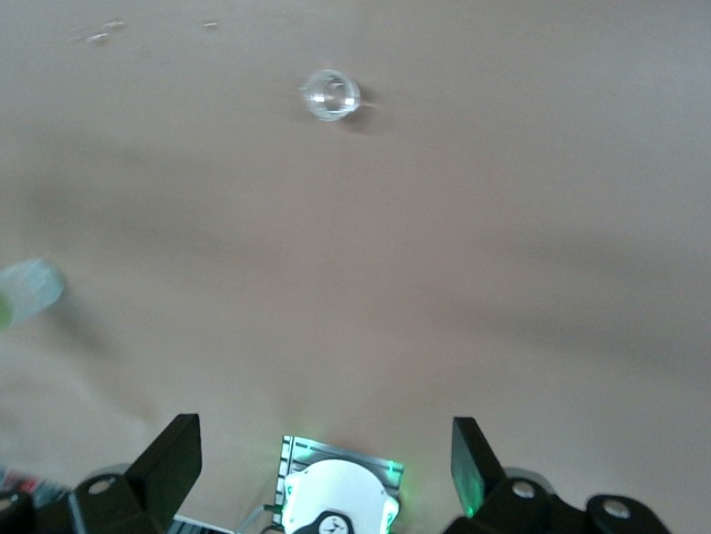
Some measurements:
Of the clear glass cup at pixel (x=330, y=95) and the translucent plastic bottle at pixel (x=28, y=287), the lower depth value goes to the clear glass cup.
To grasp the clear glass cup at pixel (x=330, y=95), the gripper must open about six centimetres.
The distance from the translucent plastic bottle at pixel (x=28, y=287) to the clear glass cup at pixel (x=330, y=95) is fifty centimetres.
